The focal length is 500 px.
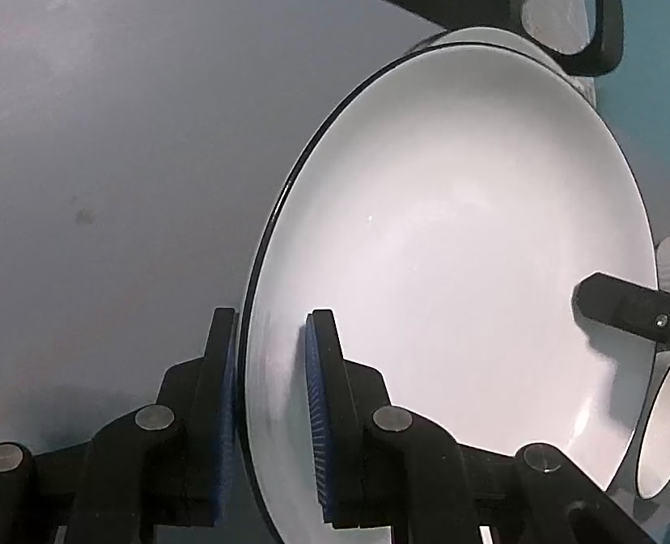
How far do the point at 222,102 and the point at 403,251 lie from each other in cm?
10.1

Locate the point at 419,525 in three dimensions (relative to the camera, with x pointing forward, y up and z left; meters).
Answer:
(0.059, -0.034, -0.012)

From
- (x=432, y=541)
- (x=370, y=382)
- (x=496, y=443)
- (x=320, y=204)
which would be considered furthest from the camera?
(x=496, y=443)

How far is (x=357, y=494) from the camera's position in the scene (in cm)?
7.1

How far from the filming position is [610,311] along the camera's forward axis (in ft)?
0.53

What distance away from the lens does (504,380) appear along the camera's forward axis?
16.4cm

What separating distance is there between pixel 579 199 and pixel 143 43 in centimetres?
17.8

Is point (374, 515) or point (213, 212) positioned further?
point (213, 212)

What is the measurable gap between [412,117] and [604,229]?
0.318 ft

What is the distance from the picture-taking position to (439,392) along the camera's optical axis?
15.3 cm

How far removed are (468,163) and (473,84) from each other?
0.02 m

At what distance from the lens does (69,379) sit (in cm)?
16.2

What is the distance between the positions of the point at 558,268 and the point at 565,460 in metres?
0.11

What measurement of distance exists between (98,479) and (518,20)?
720 millimetres

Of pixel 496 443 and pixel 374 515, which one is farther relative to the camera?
pixel 496 443

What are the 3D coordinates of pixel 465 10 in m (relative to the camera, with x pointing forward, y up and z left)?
(0.553, 0.322, -0.176)

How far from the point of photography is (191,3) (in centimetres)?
17.8

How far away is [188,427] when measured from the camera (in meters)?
0.08

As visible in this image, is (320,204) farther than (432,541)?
Yes

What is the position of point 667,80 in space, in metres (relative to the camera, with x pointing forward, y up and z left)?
(0.658, 0.290, -0.577)

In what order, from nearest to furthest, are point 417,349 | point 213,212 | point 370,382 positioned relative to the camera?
1. point 370,382
2. point 417,349
3. point 213,212

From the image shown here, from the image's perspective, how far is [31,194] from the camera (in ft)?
0.50

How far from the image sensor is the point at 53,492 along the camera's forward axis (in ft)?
0.21
